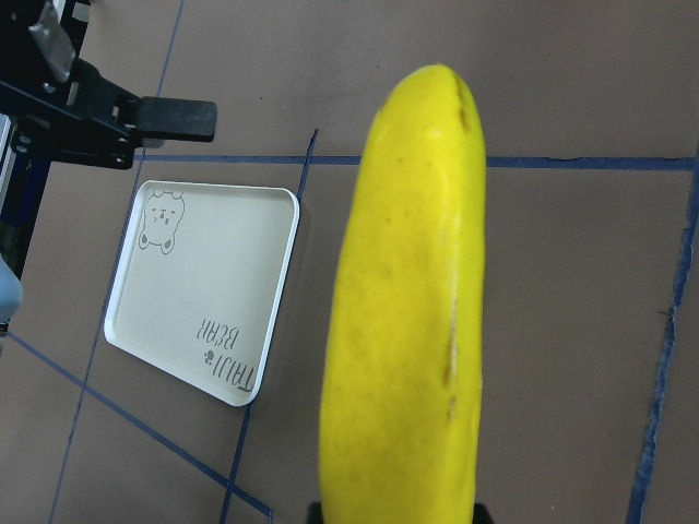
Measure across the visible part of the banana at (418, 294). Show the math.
Actual size ≈ 3.8 cm
Edges: (335, 291), (482, 298)
Apparent size = √((482 - 335)² + (298 - 291)²) = 147 px
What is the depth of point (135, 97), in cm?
31.9
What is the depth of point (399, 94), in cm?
14.9
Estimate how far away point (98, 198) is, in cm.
94.7
